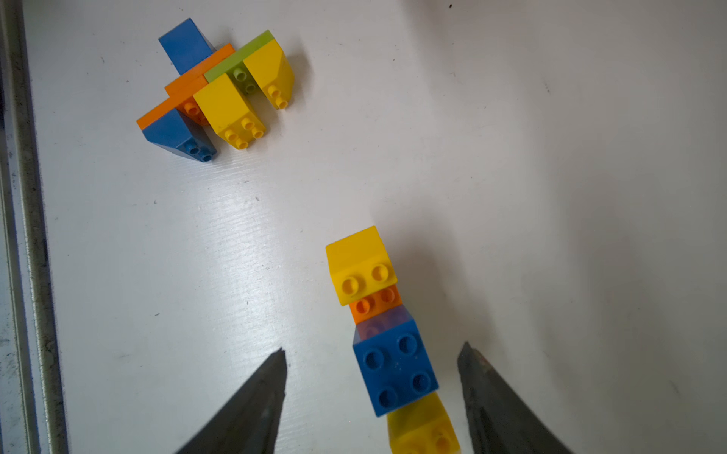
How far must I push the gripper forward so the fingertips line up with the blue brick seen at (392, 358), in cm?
2.0 centimetres ahead.
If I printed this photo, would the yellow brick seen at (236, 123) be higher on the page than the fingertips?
Yes.
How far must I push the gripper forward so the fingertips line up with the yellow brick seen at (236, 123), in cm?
15.3 centimetres ahead.
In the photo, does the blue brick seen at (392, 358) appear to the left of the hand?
No
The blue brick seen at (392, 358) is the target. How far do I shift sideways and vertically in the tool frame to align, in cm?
The sideways and vertical offset from the gripper's axis to the blue brick seen at (392, 358) is 1.1 centimetres to the right and 2.1 centimetres down.
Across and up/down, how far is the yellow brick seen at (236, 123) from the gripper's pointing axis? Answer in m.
It's 0.108 metres to the left and 0.064 metres up.
